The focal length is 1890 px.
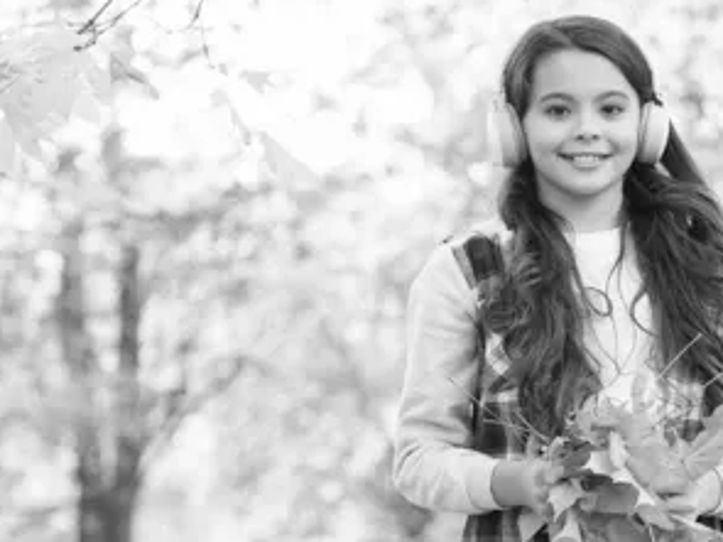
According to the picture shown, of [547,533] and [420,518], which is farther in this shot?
[420,518]

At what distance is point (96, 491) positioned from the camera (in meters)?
14.3

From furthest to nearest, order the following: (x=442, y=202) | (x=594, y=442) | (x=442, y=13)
(x=442, y=202)
(x=442, y=13)
(x=594, y=442)

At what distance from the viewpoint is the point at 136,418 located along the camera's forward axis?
548 inches

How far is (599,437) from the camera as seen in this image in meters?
2.79

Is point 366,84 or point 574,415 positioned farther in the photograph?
point 366,84

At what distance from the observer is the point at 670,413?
3.03 meters

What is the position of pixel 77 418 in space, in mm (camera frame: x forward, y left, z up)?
(13736, 2037, -1053)

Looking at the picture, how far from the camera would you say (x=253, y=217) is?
1373cm

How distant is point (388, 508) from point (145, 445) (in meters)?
4.74

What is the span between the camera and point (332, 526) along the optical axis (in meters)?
20.3

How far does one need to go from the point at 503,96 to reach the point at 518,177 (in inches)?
5.9

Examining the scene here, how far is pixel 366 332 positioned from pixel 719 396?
14.0 metres

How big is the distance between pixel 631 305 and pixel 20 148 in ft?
3.54

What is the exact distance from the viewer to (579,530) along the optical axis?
9.39 feet

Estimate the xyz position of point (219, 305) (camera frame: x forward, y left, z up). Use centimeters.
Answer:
(1480, 110, -27)

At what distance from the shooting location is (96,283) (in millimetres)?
17261

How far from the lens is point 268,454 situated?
748 inches

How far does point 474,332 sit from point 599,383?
25cm

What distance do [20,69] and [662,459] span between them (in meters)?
1.24

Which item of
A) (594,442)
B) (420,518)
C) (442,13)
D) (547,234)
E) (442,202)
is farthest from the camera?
(420,518)

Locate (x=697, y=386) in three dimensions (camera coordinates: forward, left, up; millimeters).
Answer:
(3185, -567, -195)

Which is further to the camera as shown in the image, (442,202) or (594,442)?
(442,202)
